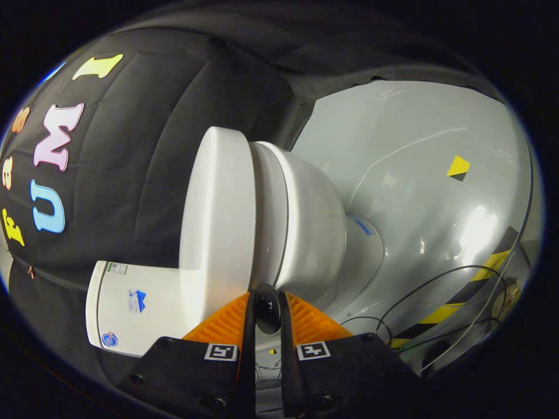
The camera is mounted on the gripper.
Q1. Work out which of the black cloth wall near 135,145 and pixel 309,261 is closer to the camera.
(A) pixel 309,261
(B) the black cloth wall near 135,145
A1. A

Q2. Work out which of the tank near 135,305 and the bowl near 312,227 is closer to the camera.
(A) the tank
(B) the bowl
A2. B

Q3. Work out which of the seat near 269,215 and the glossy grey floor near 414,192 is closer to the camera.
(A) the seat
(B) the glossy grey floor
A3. A

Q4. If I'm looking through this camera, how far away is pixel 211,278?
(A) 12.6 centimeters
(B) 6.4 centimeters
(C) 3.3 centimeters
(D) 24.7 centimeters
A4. A

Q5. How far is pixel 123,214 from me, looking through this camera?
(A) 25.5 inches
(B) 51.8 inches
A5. A

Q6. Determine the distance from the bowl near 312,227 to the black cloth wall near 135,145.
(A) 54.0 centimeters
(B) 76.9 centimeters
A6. B

